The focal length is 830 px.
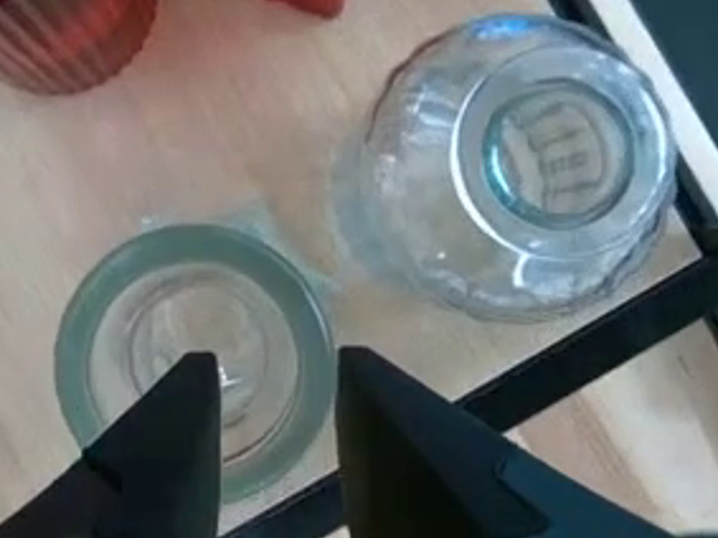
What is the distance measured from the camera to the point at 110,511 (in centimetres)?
6.2

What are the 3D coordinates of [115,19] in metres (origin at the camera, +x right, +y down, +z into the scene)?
(-0.057, -0.059, 0.186)

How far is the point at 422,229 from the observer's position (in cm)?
16.6

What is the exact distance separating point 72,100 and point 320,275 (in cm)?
8.7

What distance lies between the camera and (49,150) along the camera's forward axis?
0.224 meters

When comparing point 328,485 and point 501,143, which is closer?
point 501,143

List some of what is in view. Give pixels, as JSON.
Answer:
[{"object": "round clear vase", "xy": [526, 168]}]

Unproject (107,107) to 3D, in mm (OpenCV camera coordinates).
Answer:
(-72, -46, 226)

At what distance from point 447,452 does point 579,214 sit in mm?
91

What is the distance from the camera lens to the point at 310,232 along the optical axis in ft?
0.768

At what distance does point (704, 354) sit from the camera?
0.407 metres

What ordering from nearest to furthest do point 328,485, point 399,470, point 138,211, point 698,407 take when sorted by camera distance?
point 399,470 < point 328,485 < point 138,211 < point 698,407

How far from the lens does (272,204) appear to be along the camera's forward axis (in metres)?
0.233

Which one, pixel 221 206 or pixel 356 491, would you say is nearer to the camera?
pixel 356 491

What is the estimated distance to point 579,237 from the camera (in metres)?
0.160

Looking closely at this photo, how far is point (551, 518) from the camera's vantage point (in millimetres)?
68

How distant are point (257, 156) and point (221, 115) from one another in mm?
15

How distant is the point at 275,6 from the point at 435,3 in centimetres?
4.5
